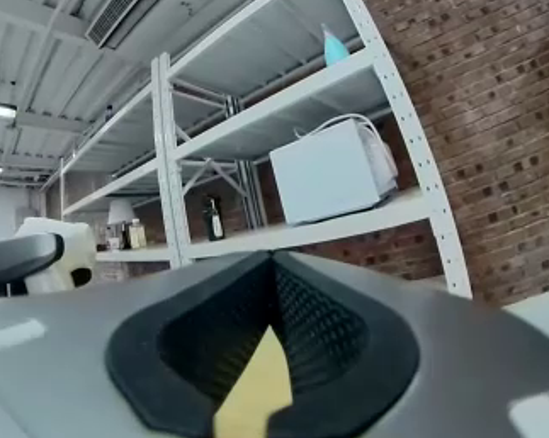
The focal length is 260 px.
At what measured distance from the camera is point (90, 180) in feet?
10.39

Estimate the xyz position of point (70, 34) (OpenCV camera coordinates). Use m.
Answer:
(-1.613, -1.259, 1.294)

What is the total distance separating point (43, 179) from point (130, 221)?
5.09 m

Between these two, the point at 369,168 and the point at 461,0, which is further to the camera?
the point at 461,0

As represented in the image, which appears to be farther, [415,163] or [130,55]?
[130,55]

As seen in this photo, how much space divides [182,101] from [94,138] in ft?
2.67

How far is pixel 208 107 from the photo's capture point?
1.52 metres

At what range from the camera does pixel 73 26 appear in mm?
1296

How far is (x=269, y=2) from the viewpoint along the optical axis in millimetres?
681

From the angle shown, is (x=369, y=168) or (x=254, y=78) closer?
(x=369, y=168)

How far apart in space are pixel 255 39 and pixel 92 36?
4.862 feet

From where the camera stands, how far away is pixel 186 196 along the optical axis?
1.98m

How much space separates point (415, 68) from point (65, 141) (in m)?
5.08

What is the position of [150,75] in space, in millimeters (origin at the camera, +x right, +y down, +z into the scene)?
(-1176, -1247, 1956)

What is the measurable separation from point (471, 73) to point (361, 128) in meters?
0.79

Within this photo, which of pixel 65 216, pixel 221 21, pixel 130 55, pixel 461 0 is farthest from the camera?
pixel 65 216

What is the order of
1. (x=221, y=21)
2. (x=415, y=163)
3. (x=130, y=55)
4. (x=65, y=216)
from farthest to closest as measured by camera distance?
(x=65, y=216) > (x=130, y=55) > (x=221, y=21) > (x=415, y=163)

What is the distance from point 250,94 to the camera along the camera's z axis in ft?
4.81

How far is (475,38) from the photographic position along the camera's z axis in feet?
2.65

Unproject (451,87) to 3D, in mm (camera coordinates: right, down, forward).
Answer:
(839, -550, 938)

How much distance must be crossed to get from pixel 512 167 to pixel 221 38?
1379 mm

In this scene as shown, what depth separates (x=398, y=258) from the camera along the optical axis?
4.015 ft

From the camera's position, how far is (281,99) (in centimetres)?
71.0
